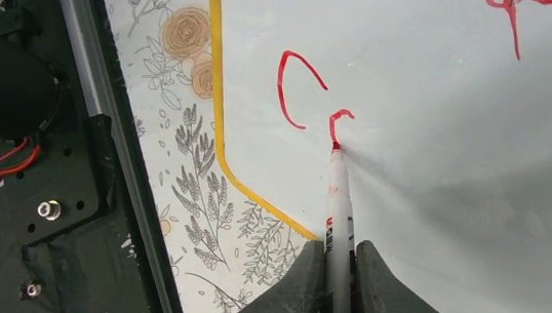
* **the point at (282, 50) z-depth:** 7 in
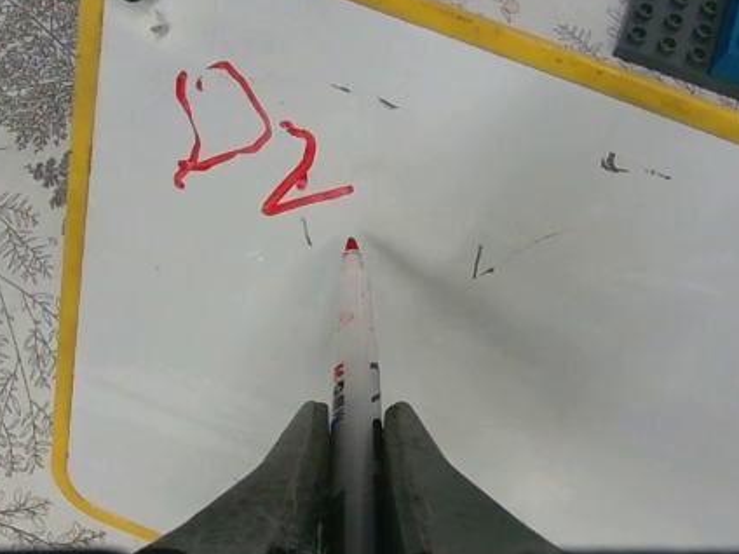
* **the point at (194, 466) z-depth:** 10 in
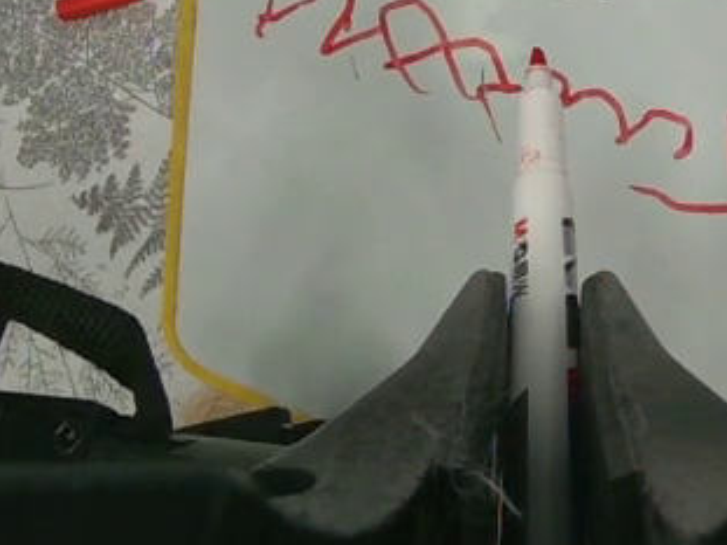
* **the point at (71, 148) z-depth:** 20 in
